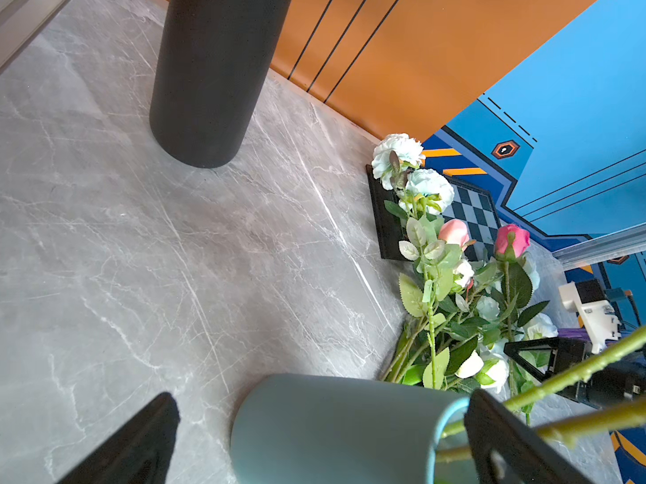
camera-to-black vase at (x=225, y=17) distance (inches) = 8.4
the black vase alignment move from the tool axis (inches) = 2.8 to the left, 4.8 up
